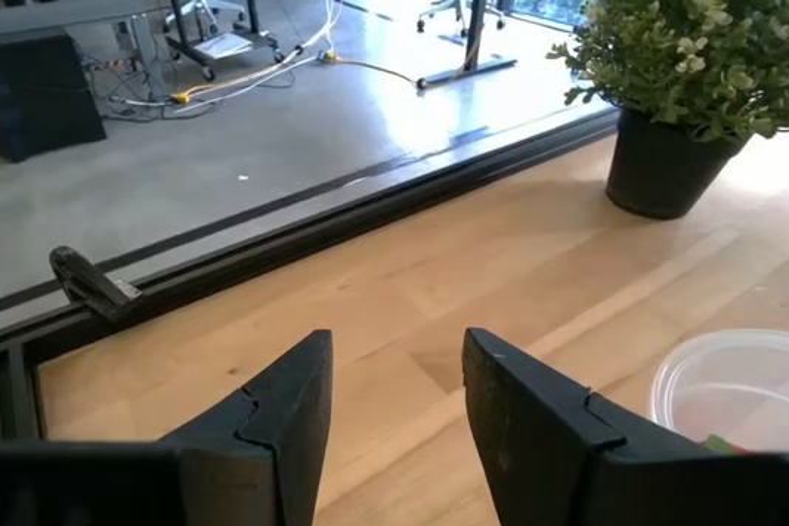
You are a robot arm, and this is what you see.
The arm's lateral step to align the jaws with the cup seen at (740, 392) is 14 centimeters to the right.
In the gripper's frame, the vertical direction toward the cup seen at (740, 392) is down.
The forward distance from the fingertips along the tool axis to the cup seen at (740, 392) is 6 centimeters.
